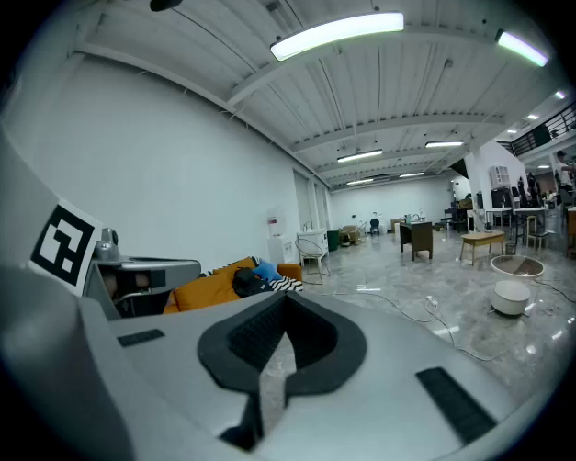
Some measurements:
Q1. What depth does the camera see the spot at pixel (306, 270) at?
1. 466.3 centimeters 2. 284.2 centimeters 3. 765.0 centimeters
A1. 2.

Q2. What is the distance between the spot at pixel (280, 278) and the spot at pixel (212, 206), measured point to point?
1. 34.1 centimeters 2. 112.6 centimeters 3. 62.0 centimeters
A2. 2.

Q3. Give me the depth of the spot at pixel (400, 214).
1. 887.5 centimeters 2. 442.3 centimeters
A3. 2.

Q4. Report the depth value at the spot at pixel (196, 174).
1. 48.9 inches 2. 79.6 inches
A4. 1.

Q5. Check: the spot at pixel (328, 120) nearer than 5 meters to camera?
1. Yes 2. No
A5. 1.

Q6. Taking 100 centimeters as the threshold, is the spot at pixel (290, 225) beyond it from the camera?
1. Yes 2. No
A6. 1.

